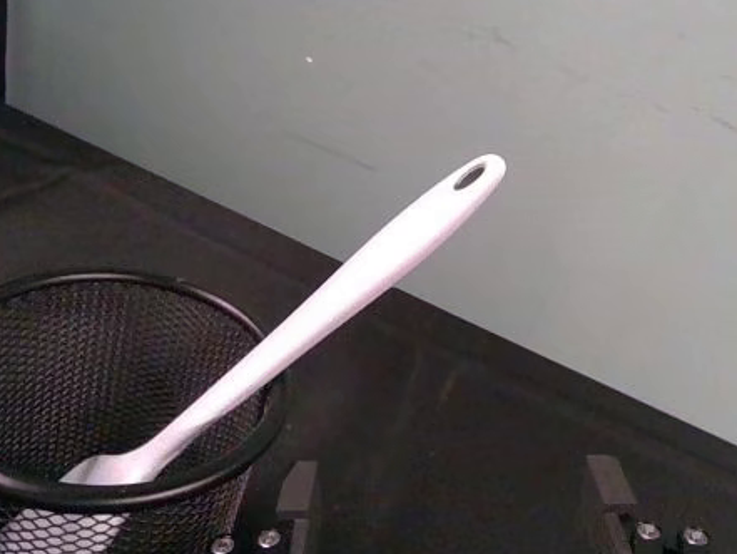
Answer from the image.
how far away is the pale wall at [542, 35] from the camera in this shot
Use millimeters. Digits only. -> 627
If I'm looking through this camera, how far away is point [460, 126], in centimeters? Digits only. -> 69.4
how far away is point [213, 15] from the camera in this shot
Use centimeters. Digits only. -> 74.6
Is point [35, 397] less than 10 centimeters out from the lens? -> No
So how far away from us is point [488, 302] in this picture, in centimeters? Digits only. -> 76.7
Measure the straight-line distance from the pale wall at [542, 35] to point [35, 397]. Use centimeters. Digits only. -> 57.2
